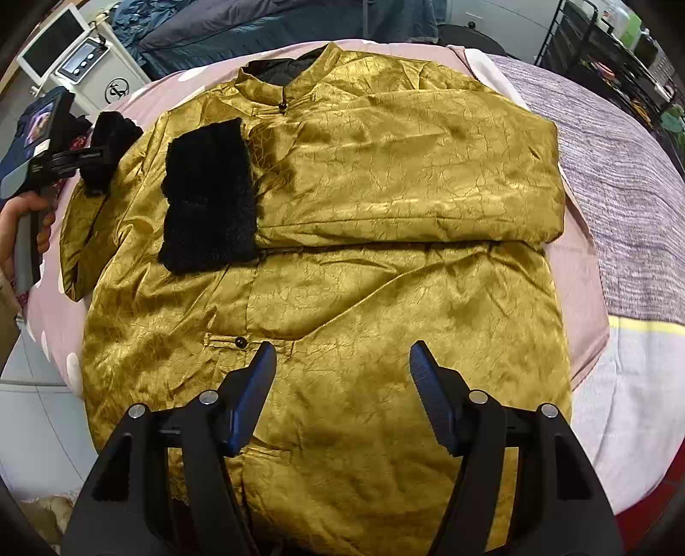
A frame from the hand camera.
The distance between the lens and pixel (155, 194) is 0.249 m.
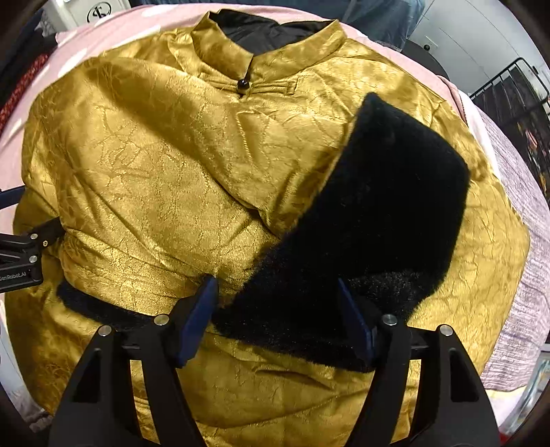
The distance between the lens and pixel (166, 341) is 0.064 m.
